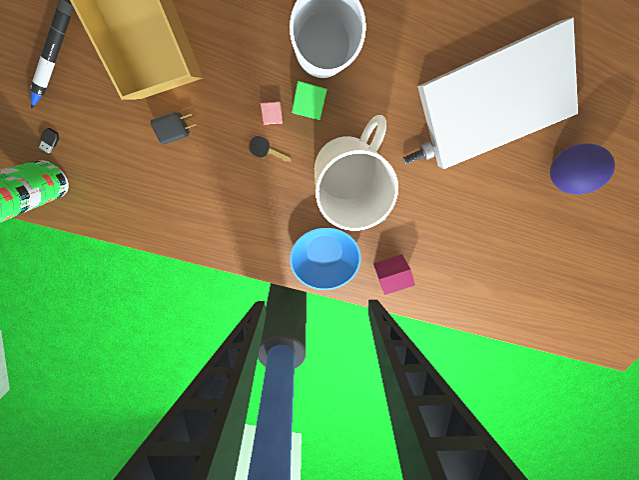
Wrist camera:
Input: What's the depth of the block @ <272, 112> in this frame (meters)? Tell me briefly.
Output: The block @ <272, 112> appears at a camera distance of 0.388 meters.
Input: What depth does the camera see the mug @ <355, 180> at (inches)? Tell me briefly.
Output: Relative to the camera, the mug @ <355, 180> sits at a depth of 17.3 inches.
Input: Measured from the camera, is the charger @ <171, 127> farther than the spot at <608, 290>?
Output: no
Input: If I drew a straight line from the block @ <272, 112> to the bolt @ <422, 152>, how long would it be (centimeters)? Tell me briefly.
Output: Taking depth into account, the block @ <272, 112> and the bolt @ <422, 152> are 20.6 centimeters apart.
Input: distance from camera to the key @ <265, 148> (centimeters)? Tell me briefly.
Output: Relative to the camera, the key @ <265, 148> sits at a depth of 41.7 centimeters.
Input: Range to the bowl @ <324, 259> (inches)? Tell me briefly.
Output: The depth of the bowl @ <324, 259> is 19.4 inches.
